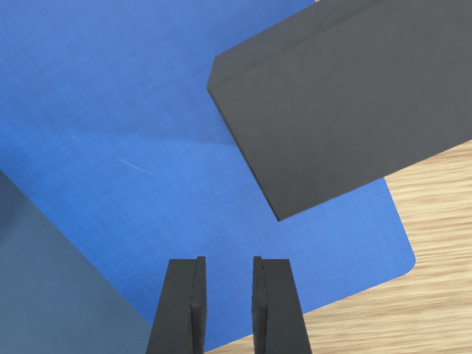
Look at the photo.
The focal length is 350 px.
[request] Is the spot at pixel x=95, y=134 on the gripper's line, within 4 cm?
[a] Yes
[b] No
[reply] b
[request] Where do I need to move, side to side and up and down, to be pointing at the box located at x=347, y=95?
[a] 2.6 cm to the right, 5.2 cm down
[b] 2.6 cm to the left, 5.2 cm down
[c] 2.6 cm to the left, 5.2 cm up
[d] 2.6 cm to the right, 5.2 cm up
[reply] d
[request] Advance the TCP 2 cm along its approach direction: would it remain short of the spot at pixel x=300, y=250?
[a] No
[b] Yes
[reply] b
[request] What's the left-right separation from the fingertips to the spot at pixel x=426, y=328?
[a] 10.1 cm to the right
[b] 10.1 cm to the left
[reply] a
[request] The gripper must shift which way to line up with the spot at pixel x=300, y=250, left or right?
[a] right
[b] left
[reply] a
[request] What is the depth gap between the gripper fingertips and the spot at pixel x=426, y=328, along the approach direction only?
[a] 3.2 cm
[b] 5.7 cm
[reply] b
